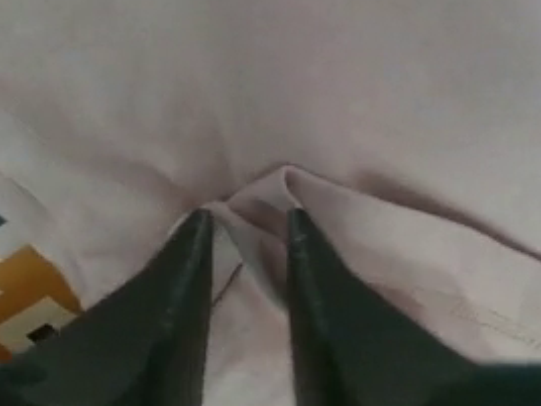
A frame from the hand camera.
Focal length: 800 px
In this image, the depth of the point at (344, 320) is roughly 9 centimeters.
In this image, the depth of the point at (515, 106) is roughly 16 centimeters.
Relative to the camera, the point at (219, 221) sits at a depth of 16 centimeters.
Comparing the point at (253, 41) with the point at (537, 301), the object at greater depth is the point at (537, 301).
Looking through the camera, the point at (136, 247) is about 17 centimeters away.
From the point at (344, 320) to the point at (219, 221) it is 7 centimeters.
